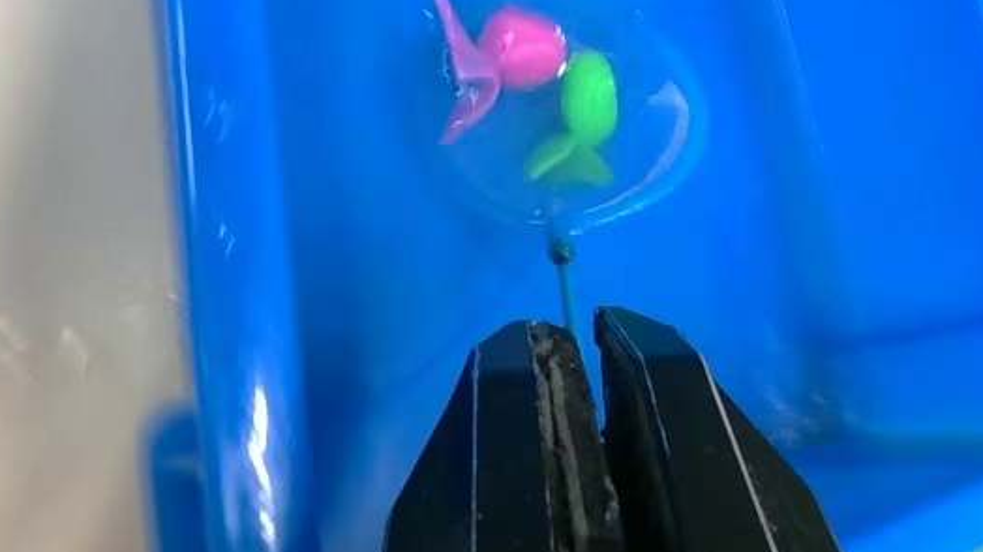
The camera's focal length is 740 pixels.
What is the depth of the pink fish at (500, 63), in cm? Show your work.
Real size ≈ 2.7 cm
Opposite edges: (452, 66), (565, 59)
Size in pixels = √((565 - 452)² + (66 - 59)²) = 113 px
Depth = focal length · real size / size in pixels = 740 · 2.7 / 113 = 17.7 cm
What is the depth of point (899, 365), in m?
0.197
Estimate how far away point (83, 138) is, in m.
0.145
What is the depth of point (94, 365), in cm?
13.8
